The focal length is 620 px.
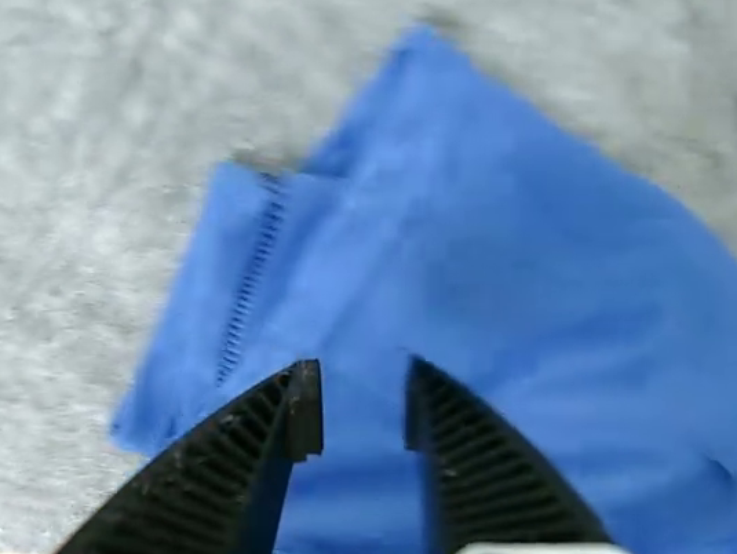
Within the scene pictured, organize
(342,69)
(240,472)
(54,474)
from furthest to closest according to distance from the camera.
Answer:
1. (54,474)
2. (342,69)
3. (240,472)

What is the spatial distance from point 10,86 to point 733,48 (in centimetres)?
17.4

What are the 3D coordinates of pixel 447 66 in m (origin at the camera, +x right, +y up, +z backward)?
(0.019, 0.051, -0.152)

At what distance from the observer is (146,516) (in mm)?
86

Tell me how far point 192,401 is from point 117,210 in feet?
0.214

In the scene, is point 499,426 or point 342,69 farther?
point 342,69

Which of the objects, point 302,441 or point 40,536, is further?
point 40,536

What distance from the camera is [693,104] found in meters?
0.157

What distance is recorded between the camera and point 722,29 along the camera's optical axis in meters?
0.149

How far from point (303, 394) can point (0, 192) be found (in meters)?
0.107

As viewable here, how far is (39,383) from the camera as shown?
0.194 meters

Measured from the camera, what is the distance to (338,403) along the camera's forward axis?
18.3cm

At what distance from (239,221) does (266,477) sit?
0.083 meters

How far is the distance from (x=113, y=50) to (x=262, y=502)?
0.366ft

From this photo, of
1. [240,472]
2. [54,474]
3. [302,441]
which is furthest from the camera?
[54,474]

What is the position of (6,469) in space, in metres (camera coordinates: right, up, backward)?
(-0.124, -0.066, -0.212)

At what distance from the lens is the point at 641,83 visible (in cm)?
15.4

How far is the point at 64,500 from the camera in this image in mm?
218

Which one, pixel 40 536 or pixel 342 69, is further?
pixel 40 536

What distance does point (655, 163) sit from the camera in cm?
16.3

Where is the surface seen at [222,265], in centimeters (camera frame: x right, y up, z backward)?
(-4.1, 0.3, -17.4)

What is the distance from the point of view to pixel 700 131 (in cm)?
16.0

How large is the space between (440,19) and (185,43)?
0.061m
